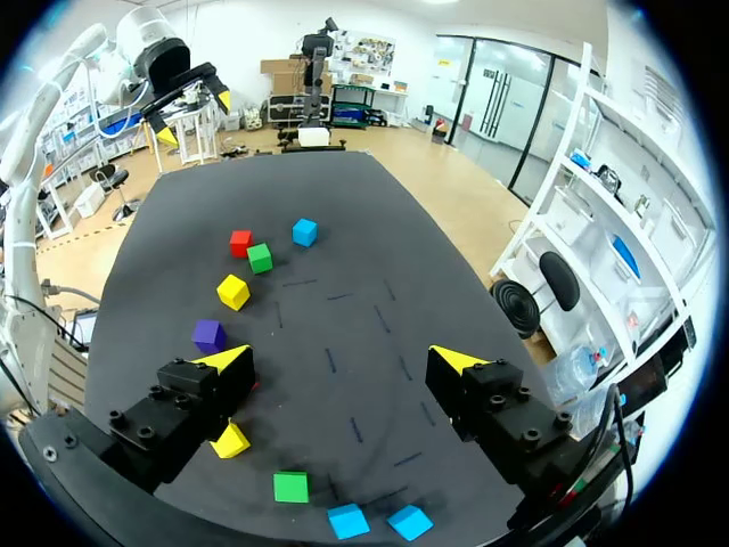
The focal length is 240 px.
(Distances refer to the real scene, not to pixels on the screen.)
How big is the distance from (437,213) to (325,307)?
1.892m

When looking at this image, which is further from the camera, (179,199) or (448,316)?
(179,199)

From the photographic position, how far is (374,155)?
2.673m

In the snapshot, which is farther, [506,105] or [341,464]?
[506,105]

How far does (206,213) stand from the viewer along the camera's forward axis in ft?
1.397

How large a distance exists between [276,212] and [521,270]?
150.1 cm

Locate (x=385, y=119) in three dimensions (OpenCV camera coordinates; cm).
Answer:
(63.3, -258.2, 363.9)

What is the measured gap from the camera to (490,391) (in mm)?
61

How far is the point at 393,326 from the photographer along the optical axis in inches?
12.29

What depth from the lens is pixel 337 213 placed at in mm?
469

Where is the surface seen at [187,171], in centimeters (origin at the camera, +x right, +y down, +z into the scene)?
(-47.3, -27.6, 54.8)

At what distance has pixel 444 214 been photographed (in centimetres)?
196.2

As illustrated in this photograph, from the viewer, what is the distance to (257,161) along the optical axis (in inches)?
23.93

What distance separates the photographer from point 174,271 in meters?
0.318

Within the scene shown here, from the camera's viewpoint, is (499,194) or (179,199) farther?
(499,194)

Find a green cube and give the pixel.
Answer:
(291,487)

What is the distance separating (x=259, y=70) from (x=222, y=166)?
3483 millimetres

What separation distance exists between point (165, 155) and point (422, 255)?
373.8 centimetres
